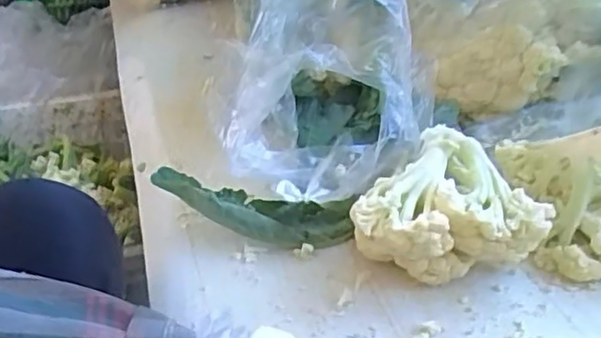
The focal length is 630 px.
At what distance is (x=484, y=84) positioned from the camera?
1.989ft

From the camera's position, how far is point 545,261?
50.3cm

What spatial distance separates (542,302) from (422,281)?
9.1cm

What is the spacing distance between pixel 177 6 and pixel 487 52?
1.708 feet

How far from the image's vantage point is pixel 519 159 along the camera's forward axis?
51.9 cm

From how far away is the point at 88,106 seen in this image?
2.863 feet

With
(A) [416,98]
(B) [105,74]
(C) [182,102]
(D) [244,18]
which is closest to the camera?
(A) [416,98]

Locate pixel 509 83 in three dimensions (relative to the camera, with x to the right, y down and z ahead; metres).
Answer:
(0.199, -0.082, 0.601)

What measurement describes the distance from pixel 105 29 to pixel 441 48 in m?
0.753

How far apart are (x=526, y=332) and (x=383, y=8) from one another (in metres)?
0.264

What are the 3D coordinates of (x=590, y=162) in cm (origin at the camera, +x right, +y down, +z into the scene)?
(22.3, -0.5, 48.6)

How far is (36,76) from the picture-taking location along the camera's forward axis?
0.946 m

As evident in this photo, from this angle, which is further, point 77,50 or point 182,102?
point 77,50

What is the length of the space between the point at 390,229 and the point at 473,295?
96mm

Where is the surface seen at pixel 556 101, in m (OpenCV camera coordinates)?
(0.249, -0.065, 0.613)

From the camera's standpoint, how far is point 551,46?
58.1cm

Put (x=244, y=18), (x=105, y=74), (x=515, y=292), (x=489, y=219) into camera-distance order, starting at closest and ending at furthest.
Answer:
1. (x=489, y=219)
2. (x=515, y=292)
3. (x=244, y=18)
4. (x=105, y=74)

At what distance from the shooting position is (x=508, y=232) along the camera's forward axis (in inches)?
17.32

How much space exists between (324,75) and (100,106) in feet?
1.237

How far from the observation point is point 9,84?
953 mm

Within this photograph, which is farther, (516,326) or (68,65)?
(68,65)

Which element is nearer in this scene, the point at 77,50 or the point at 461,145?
the point at 461,145

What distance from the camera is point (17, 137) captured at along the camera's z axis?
850 millimetres
